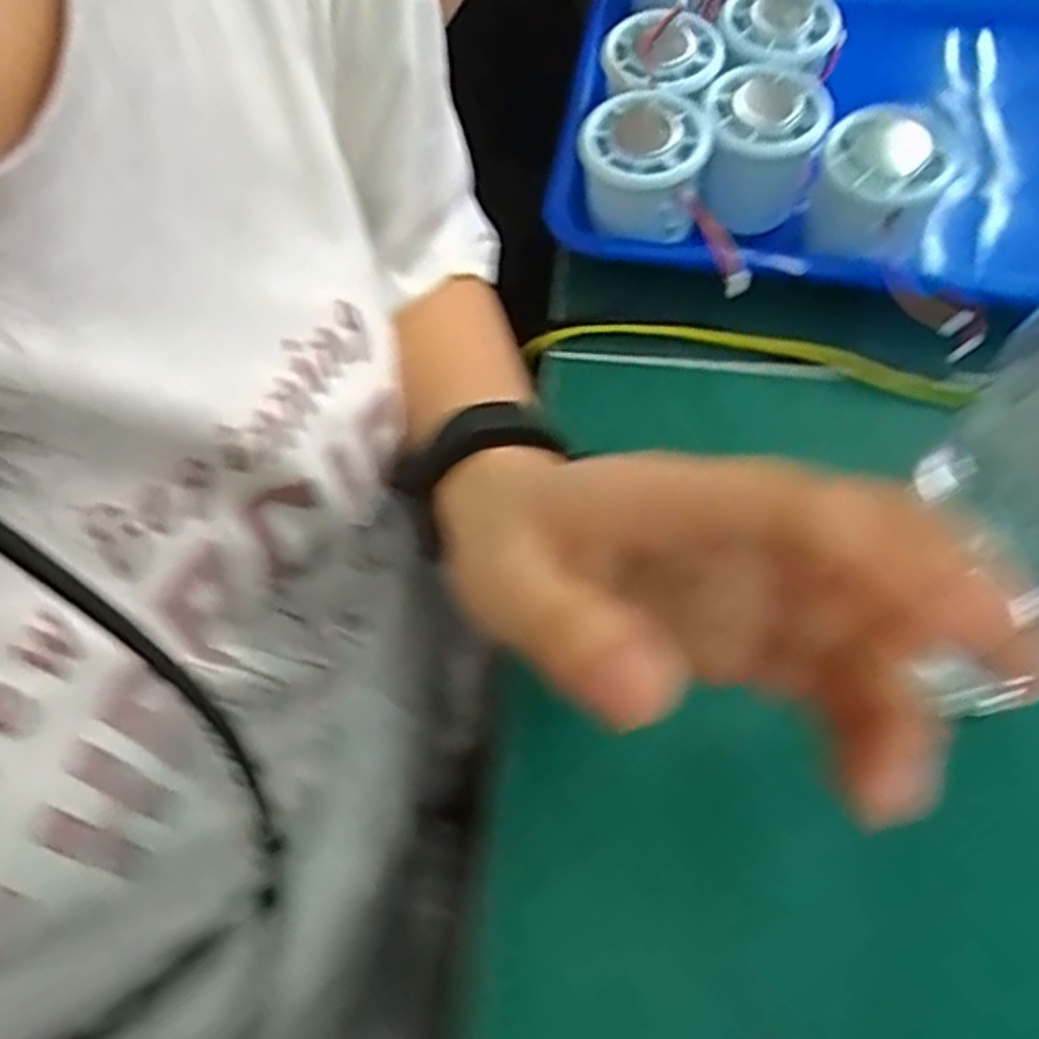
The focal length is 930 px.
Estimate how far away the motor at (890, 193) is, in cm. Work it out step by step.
Edges: (883, 103), (882, 262)
Actual span ≈ 7.2 cm
Span in the image = √((883 - 882)² + (262 - 103)²) = 159 px
Distance = focal length × actual span / span in the image = 930 × 7.2 / 159 = 42.1 cm
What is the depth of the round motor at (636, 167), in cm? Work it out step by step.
Edges: (644, 90), (644, 240)
Actual span ≈ 7.1 cm
Span in the image = 240 - 90 = 150 px
Distance = focal length × actual span / span in the image = 930 × 7.1 / 150 = 44.0 cm
